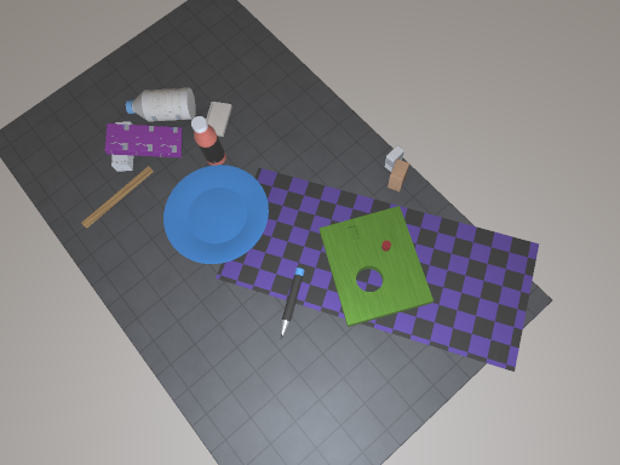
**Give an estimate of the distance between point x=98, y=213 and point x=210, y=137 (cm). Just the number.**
30

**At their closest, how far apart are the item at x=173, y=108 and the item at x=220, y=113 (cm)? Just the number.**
3

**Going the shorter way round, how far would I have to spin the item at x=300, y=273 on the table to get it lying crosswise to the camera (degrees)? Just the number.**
75

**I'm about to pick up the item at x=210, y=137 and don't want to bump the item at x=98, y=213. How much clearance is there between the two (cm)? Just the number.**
12

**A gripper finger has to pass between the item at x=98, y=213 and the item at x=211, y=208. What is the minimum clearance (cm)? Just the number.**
7

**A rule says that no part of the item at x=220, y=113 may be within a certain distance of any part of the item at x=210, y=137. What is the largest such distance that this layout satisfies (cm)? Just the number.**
3

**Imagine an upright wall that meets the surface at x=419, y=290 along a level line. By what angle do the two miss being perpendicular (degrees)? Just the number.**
0

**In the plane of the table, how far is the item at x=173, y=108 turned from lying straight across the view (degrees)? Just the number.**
2

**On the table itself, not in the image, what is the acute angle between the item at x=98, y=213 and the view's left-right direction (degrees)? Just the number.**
44

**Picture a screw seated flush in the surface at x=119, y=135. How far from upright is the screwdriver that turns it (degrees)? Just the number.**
15

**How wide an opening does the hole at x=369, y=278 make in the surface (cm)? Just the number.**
5

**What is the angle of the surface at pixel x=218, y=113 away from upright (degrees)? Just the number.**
90

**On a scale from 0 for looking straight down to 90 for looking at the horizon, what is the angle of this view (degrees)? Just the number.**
19

